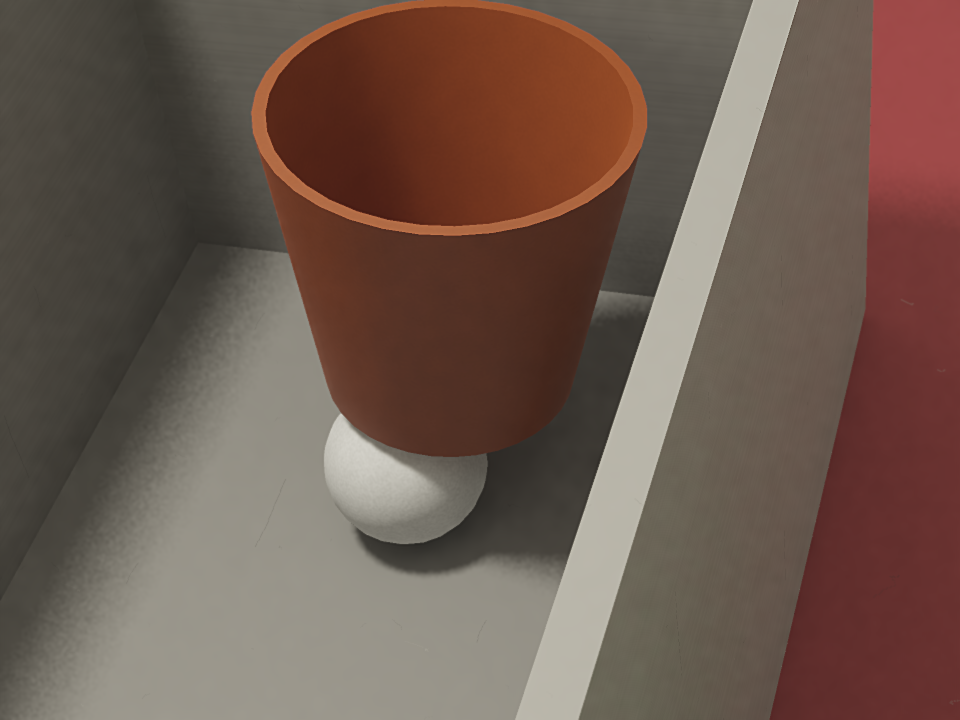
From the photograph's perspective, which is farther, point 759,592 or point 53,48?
point 53,48

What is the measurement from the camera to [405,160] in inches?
20.11

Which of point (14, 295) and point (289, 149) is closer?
point (289, 149)

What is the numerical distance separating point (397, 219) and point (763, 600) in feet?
0.449

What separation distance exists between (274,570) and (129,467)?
2.21 inches

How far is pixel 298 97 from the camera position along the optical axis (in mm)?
480

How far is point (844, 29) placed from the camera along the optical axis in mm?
456

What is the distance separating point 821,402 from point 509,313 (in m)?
0.091

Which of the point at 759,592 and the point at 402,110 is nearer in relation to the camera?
the point at 759,592

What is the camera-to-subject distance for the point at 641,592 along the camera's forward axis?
0.314m

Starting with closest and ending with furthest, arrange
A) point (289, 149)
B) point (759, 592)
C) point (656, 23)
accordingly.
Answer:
point (759, 592) → point (289, 149) → point (656, 23)

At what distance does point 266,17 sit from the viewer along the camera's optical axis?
54.7cm

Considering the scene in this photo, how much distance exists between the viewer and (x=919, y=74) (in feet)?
2.112

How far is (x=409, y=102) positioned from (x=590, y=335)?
0.099 m

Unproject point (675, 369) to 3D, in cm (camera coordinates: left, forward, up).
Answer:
(-3.0, 32.6, -0.1)

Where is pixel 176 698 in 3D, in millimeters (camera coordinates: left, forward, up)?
(72, 501, -80)

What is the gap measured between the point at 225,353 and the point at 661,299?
0.867 ft

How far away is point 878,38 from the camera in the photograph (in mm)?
658

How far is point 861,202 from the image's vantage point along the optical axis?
1.739ft

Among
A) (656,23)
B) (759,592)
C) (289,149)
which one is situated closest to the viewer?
(759,592)

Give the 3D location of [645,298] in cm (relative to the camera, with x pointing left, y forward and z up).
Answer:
(-4.5, 57.9, 1.7)

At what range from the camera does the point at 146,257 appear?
584mm

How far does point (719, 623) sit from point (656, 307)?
0.266 ft
